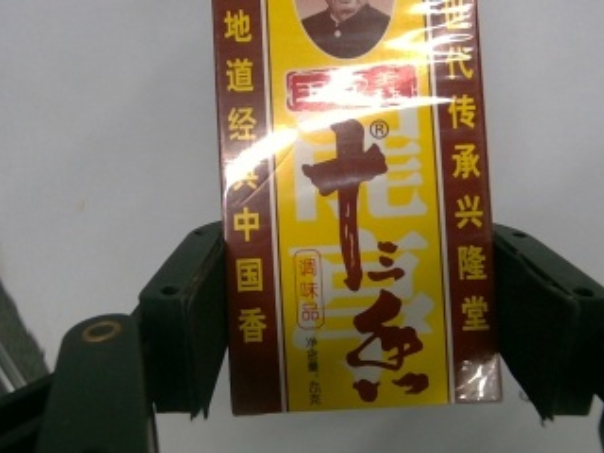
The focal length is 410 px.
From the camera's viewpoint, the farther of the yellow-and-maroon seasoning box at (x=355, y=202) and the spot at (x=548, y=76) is the spot at (x=548, y=76).
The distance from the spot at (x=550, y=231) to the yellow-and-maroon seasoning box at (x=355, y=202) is eight centimetres.
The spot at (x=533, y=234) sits thirteen centimetres from the camera.
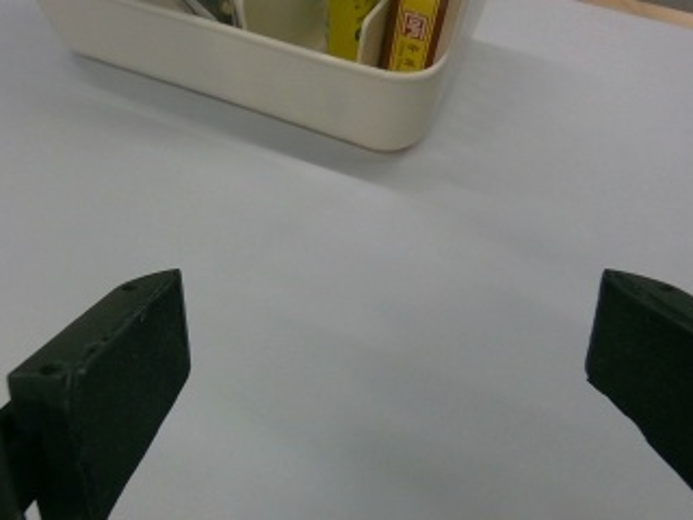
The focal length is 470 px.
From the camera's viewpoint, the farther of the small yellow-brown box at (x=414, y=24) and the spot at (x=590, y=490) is the small yellow-brown box at (x=414, y=24).
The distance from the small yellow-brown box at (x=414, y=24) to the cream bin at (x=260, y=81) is seven centimetres.
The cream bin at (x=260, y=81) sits twenty-one centimetres from the camera.
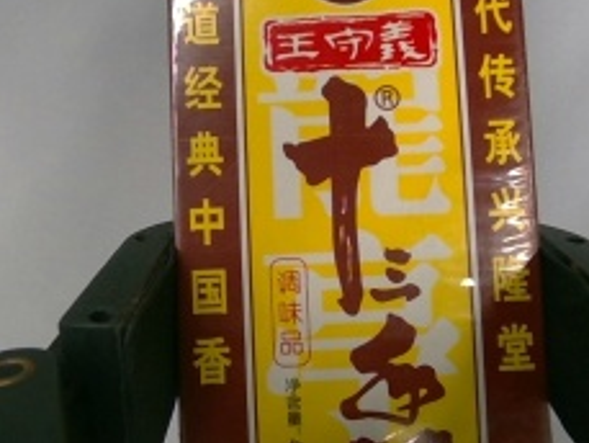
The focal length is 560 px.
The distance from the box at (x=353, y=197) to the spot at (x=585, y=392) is four centimetres.
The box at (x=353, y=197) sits eight centimetres from the camera.
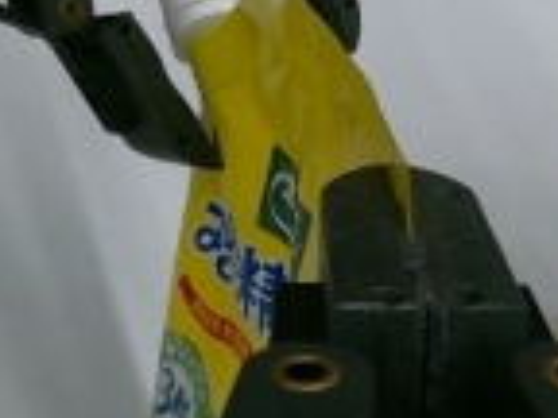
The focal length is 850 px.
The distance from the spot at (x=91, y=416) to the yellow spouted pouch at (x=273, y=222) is seventeen centimetres.
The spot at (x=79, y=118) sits thirty-seven centimetres from the camera.
